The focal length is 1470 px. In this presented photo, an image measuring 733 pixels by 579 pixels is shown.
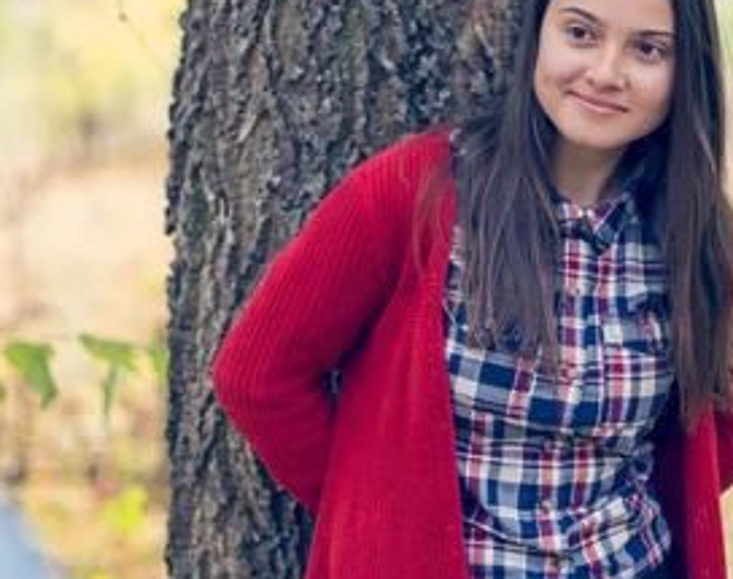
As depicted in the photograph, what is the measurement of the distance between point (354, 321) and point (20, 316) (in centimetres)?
480

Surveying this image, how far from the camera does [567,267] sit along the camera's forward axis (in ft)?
6.42

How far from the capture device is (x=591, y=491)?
1952 mm

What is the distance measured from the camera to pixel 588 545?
1.92m

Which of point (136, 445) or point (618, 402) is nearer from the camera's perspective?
point (618, 402)

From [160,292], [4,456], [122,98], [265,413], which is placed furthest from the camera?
[122,98]

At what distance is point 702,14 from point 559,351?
0.49 m

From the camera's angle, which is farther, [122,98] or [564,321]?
[122,98]

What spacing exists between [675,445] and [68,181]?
1135 centimetres

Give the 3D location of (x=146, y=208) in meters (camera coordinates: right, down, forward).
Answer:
(-1.81, -0.67, 12.04)

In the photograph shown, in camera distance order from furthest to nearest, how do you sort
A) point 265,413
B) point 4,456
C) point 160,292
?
1. point 160,292
2. point 4,456
3. point 265,413

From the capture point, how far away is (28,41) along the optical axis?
1337 cm

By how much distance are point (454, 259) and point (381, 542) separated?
366 mm

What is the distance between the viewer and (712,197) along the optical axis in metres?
2.00

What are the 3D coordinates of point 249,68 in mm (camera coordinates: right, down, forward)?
(-170, -322, 2124)

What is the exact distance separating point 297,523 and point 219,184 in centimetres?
51

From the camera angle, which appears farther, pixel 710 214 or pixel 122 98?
pixel 122 98

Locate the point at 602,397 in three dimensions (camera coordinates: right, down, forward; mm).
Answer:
(299, 136, 1908)

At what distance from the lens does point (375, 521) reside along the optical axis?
1859 millimetres

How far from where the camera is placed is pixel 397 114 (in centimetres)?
212

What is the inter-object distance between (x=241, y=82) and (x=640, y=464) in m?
0.78

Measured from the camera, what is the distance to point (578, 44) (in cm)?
193

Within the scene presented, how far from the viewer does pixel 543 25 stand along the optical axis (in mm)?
2002
